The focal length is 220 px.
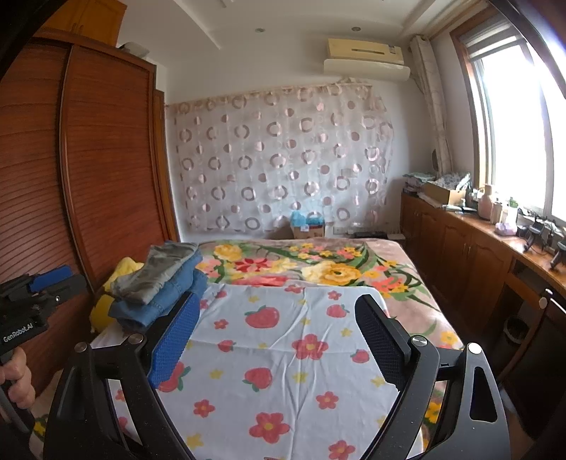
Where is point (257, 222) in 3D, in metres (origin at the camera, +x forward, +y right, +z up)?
(2.271, -0.203, 0.125)

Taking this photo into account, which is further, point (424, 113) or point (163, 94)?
point (163, 94)

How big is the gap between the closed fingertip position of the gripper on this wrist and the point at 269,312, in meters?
0.38

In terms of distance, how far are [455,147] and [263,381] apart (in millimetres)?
2222

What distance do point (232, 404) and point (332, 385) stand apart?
0.533 feet

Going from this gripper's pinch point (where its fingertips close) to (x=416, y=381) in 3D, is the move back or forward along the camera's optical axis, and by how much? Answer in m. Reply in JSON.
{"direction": "back", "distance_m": 0.082}

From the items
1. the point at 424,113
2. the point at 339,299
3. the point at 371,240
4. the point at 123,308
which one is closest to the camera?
the point at 123,308

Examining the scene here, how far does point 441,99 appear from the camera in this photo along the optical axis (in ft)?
4.18

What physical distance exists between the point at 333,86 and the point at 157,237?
2.01 m

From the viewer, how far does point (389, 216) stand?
2.05m

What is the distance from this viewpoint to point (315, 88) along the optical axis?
173.5 cm

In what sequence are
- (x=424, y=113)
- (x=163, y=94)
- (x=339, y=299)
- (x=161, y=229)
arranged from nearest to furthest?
(x=339, y=299) < (x=161, y=229) < (x=424, y=113) < (x=163, y=94)

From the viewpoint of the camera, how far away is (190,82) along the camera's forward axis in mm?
1819

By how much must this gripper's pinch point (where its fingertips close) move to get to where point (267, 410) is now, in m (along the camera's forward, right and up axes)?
(0.118, -0.015, -0.226)

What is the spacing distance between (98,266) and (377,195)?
227.8 centimetres

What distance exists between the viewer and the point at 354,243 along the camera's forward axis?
145.2cm

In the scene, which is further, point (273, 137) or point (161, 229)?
point (273, 137)

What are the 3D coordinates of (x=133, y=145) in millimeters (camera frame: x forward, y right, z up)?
(990, -832, 517)

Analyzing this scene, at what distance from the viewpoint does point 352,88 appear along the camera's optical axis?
1679 mm

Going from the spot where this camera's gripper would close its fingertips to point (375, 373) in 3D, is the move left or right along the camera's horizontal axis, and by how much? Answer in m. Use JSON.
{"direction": "right", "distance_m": 0.166}

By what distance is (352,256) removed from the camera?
51.14 inches

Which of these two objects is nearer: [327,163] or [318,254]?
[318,254]

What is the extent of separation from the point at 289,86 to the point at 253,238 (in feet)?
5.34

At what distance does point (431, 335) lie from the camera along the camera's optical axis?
0.59 meters

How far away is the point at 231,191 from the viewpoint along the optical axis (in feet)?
7.16

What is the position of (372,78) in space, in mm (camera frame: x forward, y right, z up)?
(1608, 949, 1559)

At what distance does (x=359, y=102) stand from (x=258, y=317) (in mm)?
2105
